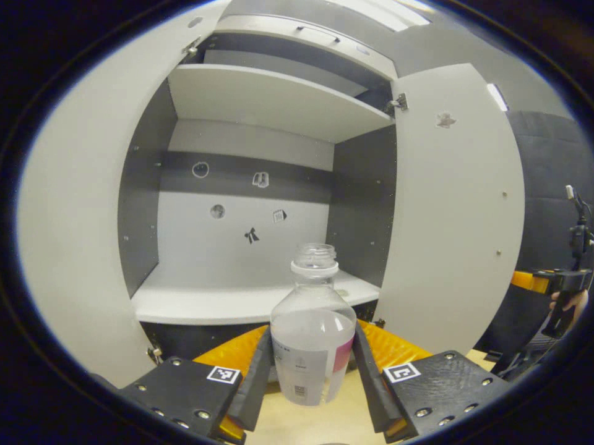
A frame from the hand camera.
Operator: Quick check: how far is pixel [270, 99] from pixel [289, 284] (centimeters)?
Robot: I'd say 48.2 centimeters.
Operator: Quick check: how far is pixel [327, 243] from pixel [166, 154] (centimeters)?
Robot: I'd say 57.2 centimeters.
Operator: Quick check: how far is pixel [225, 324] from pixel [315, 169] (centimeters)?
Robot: I'd say 54.2 centimeters.
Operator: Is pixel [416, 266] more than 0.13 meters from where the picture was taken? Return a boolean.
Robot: true
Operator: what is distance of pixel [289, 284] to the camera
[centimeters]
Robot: Depth: 43.2 centimeters.
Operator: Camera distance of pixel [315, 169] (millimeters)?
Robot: Looks like 609 millimeters.
